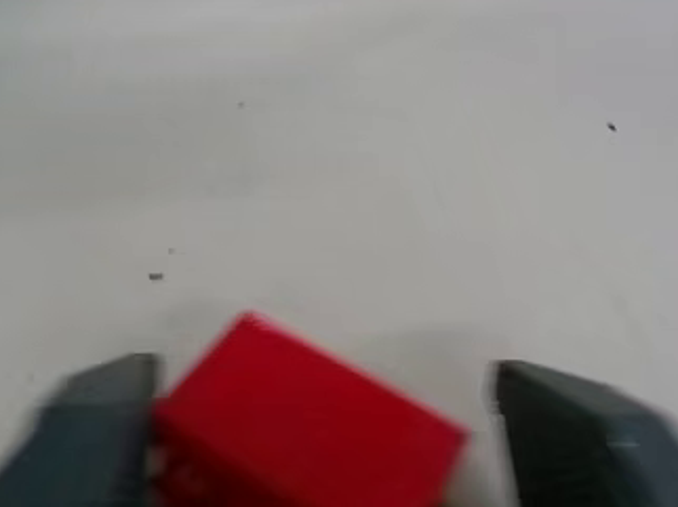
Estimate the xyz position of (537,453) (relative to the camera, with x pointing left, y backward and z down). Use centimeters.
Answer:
(-2.3, -9.8, 2.4)

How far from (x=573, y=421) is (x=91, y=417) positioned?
51mm

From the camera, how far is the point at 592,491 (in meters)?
0.081

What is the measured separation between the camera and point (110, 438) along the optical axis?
8.0cm

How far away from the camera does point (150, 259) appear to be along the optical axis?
135 mm

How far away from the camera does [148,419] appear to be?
9.4 cm

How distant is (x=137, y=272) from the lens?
0.133m

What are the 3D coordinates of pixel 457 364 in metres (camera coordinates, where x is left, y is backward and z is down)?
(-0.017, -0.119, 0.016)

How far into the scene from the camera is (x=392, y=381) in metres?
0.115

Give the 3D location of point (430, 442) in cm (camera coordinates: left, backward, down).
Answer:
(-1.0, -9.6, 2.2)

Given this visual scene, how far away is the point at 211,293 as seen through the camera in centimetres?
12.9

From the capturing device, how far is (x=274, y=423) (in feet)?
0.311

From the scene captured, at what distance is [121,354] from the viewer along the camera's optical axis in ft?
0.381
